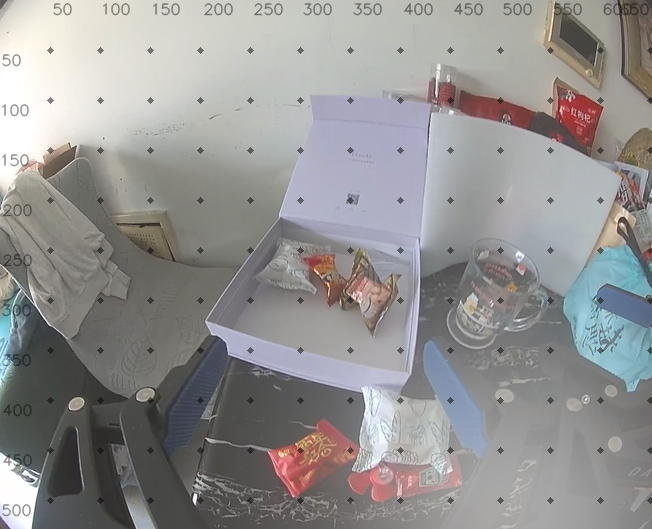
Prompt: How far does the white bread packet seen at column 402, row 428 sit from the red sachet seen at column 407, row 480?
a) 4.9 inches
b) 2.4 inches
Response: b)

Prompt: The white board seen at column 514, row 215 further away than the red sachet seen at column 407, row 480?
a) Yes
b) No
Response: a)

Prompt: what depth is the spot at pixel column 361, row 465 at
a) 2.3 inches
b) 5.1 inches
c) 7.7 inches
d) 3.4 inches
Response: c)

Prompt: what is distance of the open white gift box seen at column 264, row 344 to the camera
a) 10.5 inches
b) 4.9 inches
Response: a)

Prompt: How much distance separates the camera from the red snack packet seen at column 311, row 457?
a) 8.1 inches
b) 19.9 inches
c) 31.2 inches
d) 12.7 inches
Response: a)

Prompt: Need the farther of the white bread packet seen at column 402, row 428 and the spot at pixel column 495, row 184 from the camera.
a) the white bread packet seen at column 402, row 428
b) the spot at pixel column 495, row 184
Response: b)

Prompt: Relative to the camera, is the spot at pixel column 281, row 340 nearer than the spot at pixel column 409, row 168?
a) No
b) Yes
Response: b)

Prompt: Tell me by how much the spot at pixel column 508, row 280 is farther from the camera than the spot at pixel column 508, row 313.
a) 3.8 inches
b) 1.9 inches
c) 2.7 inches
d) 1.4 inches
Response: b)

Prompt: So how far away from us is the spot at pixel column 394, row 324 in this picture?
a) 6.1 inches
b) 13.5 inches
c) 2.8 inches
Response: b)

